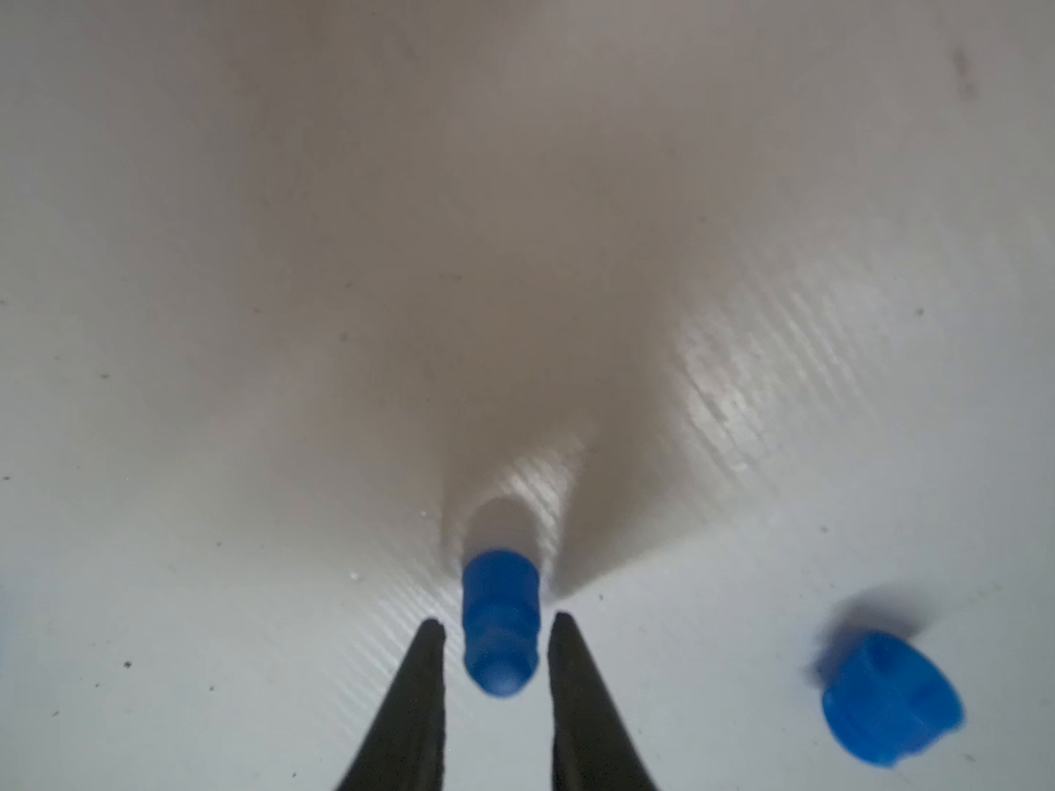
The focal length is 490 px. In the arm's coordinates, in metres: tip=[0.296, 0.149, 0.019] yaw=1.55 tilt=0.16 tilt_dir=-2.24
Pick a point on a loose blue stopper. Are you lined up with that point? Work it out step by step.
Loose blue stopper: at (500, 604)
Going straight down, the gripper lands at: (490, 645)
Gap right in the picture: about 0.002 m
Gap up in the picture: about 0.010 m
Picture right, in the arm's axes = (cos(yaw), sin(yaw)) = (cos(1.55), sin(1.55)) = (0.021, 1.000)
Picture up, in the arm's axes = (-sin(yaw), cos(yaw)) = (-1.000, 0.021)
Move = gap right * picture right + gap up * picture up = 0.002 * (0.021, 1.000) + 0.010 * (-1.000, 0.021) = (-0.010, 0.002) m
Target = tip + move = (0.296, 0.149) + (-0.010, 0.002) = (0.286, 0.151) m
Distance to move = sqrt((-0.010)^2 + 0.002^2) = 0.010 m
Lined up (within 0.02 m)? 0.010 < 0.02, so yes
